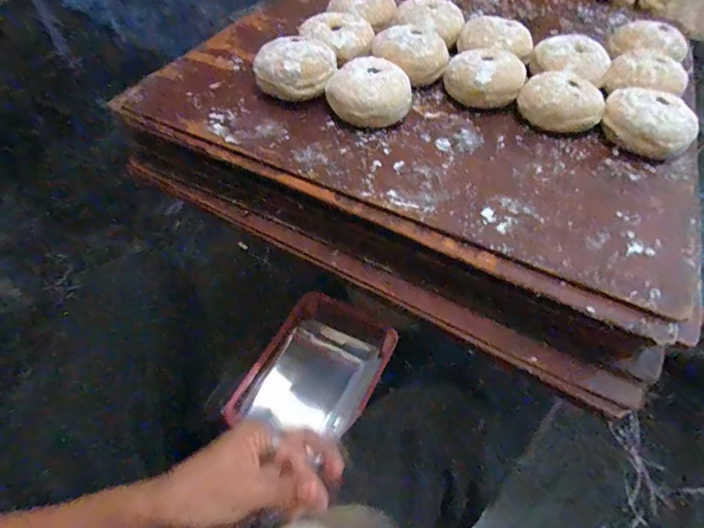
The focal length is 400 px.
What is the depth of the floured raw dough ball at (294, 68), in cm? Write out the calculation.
Edge pixels: (252, 68), (337, 68)
True span ≈ 9.3 cm
Span in pixels = 337 - 252 = 85 px
Depth = focal length * true span / span in pixels = 400 * 9.3 / 85 = 43.8 cm
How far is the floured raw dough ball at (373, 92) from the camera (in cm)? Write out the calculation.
Edge pixels: (324, 93), (412, 93)
True span ≈ 9.2 cm
Span in pixels = 412 - 324 = 88 px
Depth = focal length * true span / span in pixels = 400 * 9.2 / 88 = 41.8 cm
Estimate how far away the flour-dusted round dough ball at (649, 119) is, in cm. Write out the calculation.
Edge pixels: (600, 124), (699, 124)
True span ≈ 10.1 cm
Span in pixels = 699 - 600 = 99 px
Depth = focal length * true span / span in pixels = 400 * 10.1 / 99 = 40.8 cm
